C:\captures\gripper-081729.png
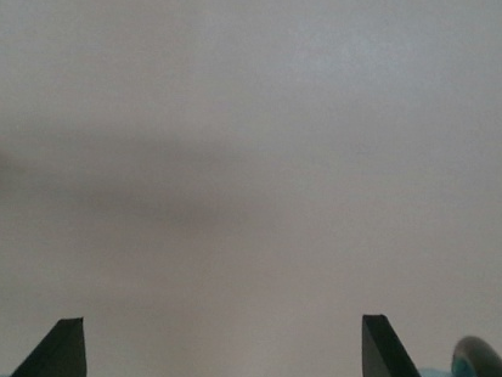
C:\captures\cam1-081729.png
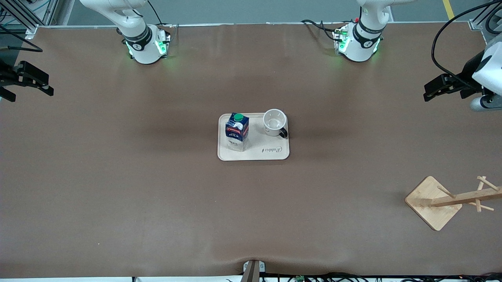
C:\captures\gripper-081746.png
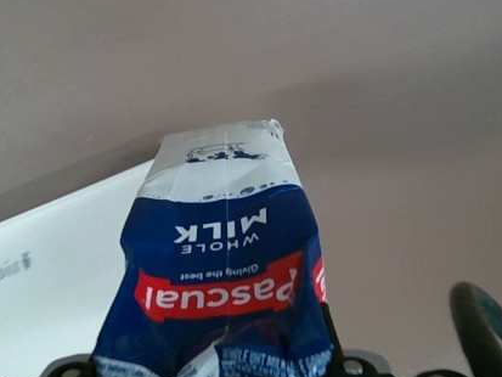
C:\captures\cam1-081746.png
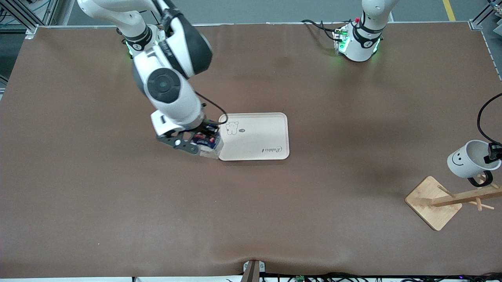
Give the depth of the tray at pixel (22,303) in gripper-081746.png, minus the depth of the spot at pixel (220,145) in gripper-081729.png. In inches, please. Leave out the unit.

-7.8

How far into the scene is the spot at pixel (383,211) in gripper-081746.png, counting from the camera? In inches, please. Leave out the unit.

16.9

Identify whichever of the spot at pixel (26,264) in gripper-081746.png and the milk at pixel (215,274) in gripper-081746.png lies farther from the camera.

spot at pixel (26,264) in gripper-081746.png

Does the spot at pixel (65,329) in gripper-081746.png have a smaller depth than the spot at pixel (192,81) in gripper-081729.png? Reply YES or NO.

YES

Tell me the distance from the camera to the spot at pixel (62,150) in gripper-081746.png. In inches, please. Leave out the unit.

15.9

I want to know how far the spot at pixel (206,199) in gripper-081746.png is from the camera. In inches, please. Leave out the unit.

7.4

